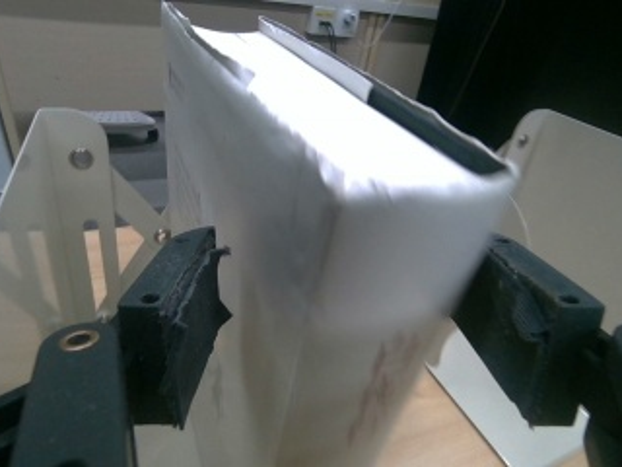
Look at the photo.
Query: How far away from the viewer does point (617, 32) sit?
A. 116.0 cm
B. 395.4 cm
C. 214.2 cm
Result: A. 116.0 cm
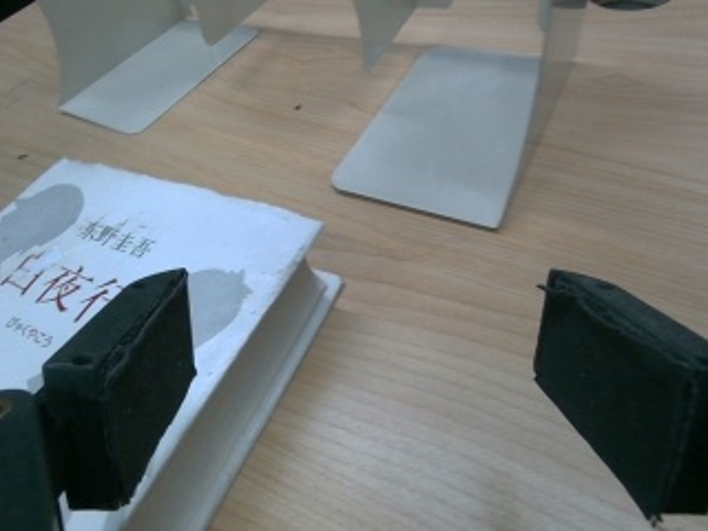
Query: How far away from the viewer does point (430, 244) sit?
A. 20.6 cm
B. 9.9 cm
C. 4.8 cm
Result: A. 20.6 cm
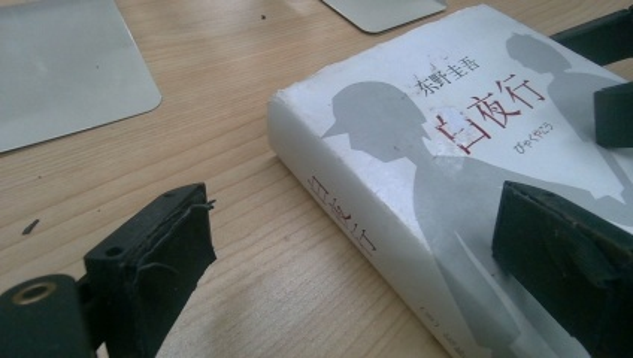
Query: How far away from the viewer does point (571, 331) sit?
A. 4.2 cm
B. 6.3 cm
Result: B. 6.3 cm
